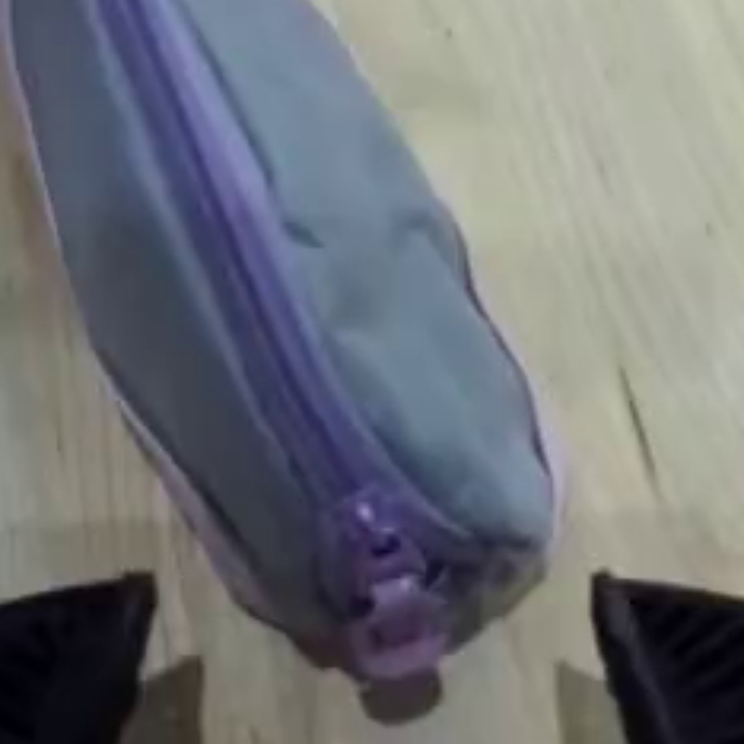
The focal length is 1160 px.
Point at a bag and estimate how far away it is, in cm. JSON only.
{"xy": [325, 399], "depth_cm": 18.6}
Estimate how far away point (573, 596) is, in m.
0.27
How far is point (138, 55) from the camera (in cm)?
19.9
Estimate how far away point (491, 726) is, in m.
0.26
